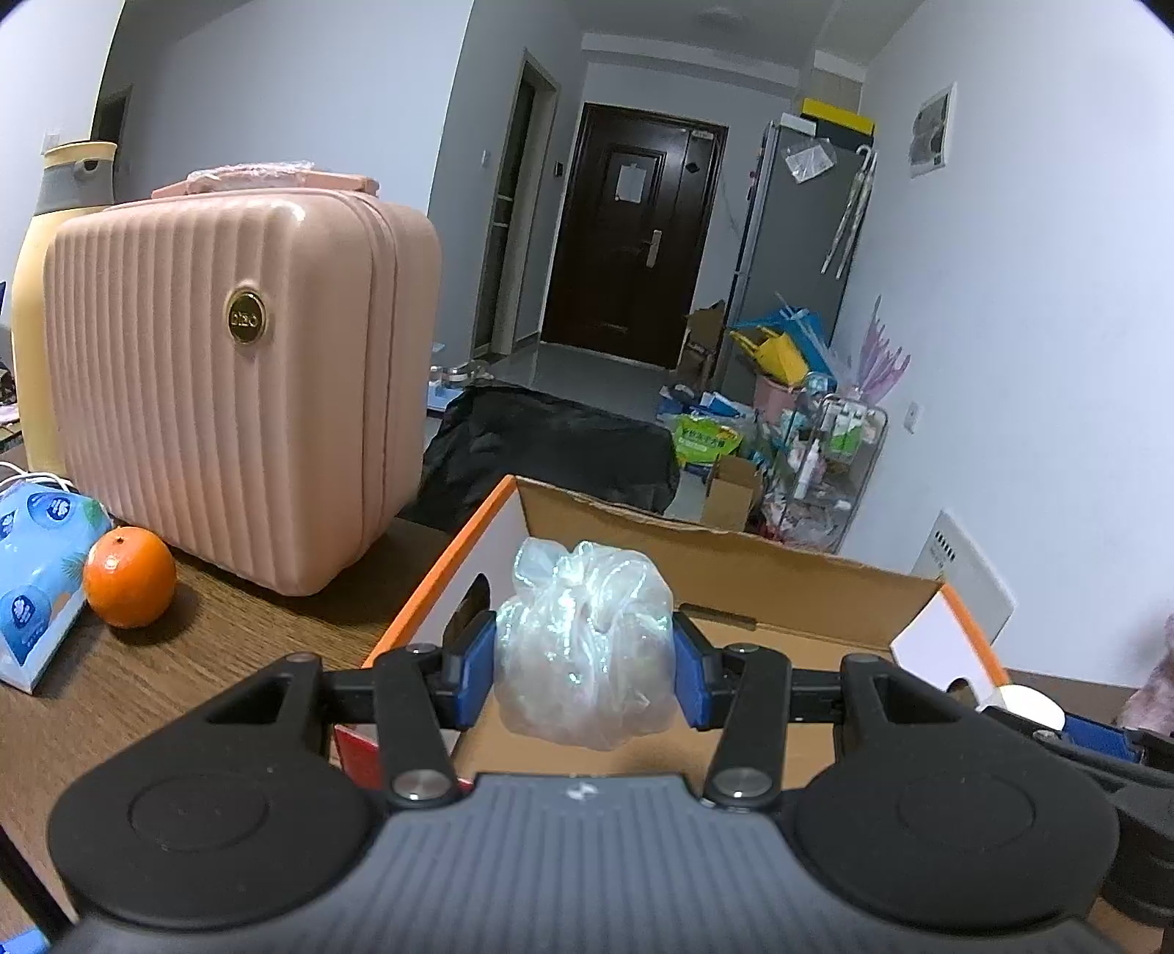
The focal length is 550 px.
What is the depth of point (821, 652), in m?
0.36
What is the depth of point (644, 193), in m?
3.93
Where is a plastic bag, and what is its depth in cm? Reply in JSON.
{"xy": [585, 664], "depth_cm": 12.7}
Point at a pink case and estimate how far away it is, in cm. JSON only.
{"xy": [271, 455], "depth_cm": 24.5}
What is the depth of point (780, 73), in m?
3.06
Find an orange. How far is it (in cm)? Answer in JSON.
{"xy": [128, 574], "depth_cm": 22.5}
